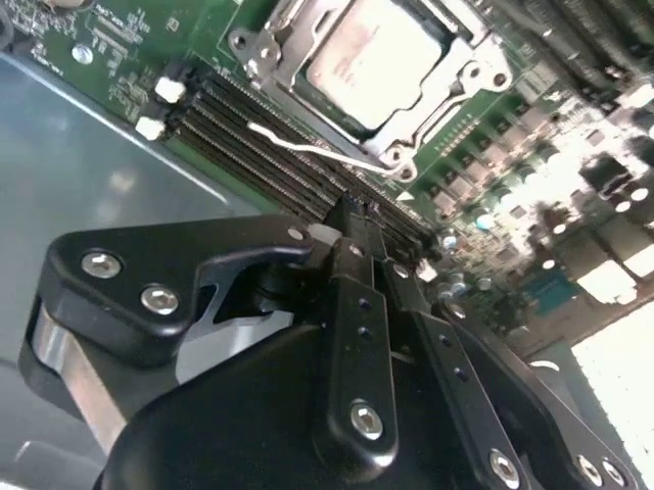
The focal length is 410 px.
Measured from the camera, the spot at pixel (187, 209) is 7.5 in away.
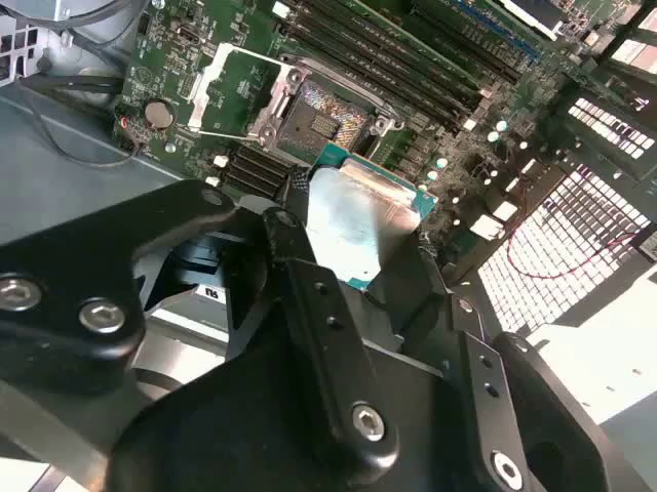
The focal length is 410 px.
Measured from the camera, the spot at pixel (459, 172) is 12.9 in away.
